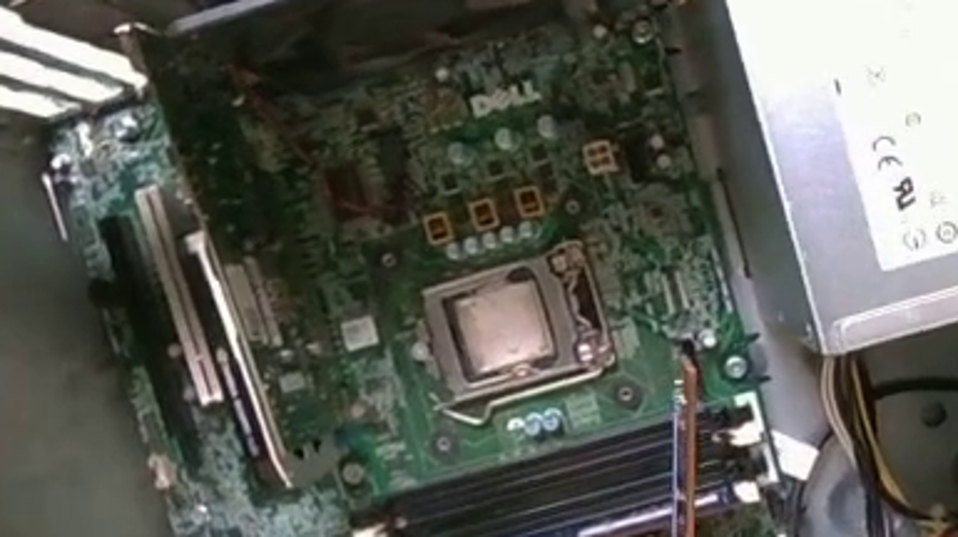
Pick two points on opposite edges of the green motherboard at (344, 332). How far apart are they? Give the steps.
Actual size ≈ 24.3 cm
Edges: (126, 388), (717, 237)
Apparent size = √((717 - 126)² + (388 - 237)²) = 610 px
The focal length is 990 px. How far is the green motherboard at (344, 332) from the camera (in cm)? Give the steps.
Depth = focal length × actual size / apparent size = 990 × 24.3 / 610 = 39.4 cm
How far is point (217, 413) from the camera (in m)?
0.393
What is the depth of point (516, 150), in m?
0.376
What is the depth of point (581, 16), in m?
0.368
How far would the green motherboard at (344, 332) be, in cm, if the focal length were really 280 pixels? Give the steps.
Depth = focal length × actual size / apparent size = 280 × 24.3 / 610 = 11.2 cm
